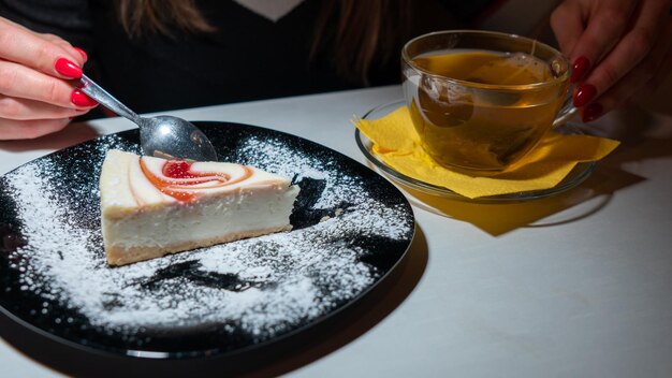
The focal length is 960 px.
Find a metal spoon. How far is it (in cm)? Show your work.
Location: (158, 129)
Edges: (79, 86), (216, 160)
Size in pixels = √((216 − 79)² + (160 − 86)²) = 156 px
Actual size ≈ 8.9 cm
Depth = focal length × actual size ÷ size in pixels = 960 × 8.9 ÷ 156 = 54.8 cm
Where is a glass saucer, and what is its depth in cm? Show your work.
Location: (451, 194)
Edges: (361, 149), (582, 182)
Size in pixels = √((582 − 361)² + (182 − 149)²) = 223 px
Actual size ≈ 12.8 cm
Depth = focal length × actual size ÷ size in pixels = 960 × 12.8 ÷ 223 = 55.1 cm
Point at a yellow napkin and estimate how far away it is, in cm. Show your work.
Location: (507, 182)
Edges: (374, 149), (608, 154)
Size in pixels = √((608 − 374)² + (154 − 149)²) = 234 px
Actual size ≈ 13.8 cm
Depth = focal length × actual size ÷ size in pixels = 960 × 13.8 ÷ 234 = 56.6 cm
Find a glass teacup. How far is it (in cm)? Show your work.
Location: (483, 97)
Edges: (404, 92), (569, 101)
Size in pixels = √((569 − 404)² + (101 − 92)²) = 165 px
Actual size ≈ 9.4 cm
Depth = focal length × actual size ÷ size in pixels = 960 × 9.4 ÷ 165 = 54.7 cm
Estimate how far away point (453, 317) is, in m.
0.451
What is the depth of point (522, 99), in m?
0.516
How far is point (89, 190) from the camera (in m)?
0.510
